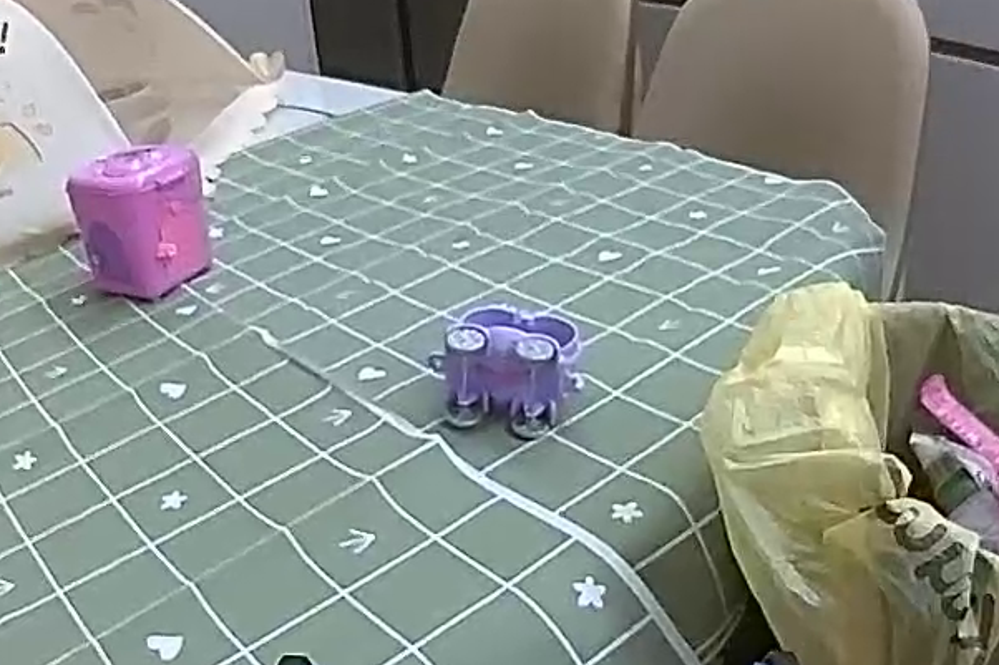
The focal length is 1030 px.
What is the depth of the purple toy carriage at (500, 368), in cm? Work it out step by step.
Physical size ≈ 7.4 cm
Opposite edges: (433, 359), (580, 380)
Size in pixels = √((580 − 433)² + (380 − 359)²) = 148 px
Depth = focal length × physical size / size in pixels = 1030 × 7.4 / 148 = 51.5 cm
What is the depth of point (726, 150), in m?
1.229
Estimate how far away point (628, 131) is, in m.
1.458
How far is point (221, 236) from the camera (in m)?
0.775
